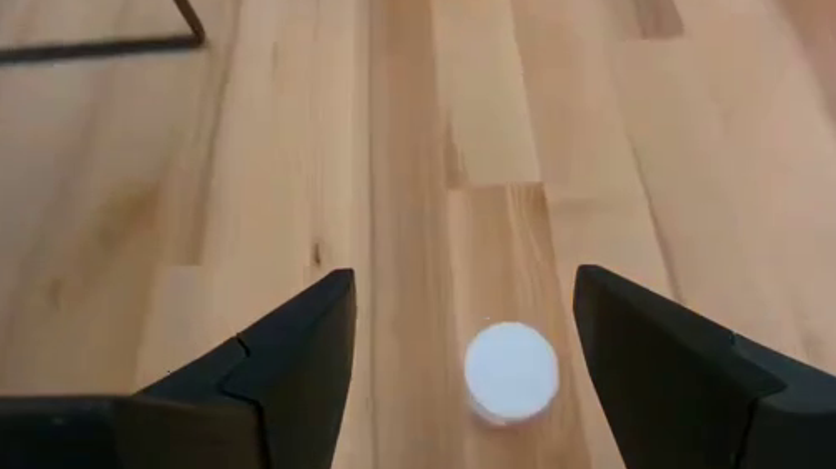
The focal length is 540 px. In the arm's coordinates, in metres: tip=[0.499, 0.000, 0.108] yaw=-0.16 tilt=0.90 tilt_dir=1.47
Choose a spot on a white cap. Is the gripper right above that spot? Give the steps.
White cap: pixel (512, 360)
Going straight down, the gripper lands at: (465, 355)
Gap right in the picture ≈ 0.012 m
Gap up in the picture ≈ -0.002 m
Picture right, in the arm's axes = (cos(yaw), sin(yaw)) = (cos(-0.16), sin(-0.16)) = (0.987, -0.159)
Picture up, in the arm's axes = (-sin(yaw), cos(yaw)) = (0.159, 0.987)
Move = gap right × picture right + gap up × picture up = 0.012 × (0.987, -0.159) + (-0.002) × (0.159, 0.987) = (0.012, -0.004) m
Target = tip + move = (0.499, 0.000) + (0.012, -0.004) = (0.511, -0.004) m
Length of the move = √(0.012² + (-0.004)²) = 0.013 m
Lined up (within 0.02 m)? 0.013 < 0.02, so yes
